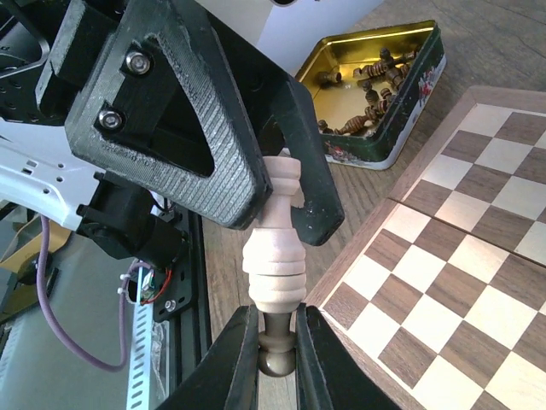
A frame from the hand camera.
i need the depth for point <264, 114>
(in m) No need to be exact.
0.15 m

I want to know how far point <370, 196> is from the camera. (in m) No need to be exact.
0.35 m

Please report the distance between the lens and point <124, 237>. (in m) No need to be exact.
0.40 m

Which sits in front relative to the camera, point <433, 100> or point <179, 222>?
Point <433, 100>

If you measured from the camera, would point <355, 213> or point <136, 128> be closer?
Point <136, 128>

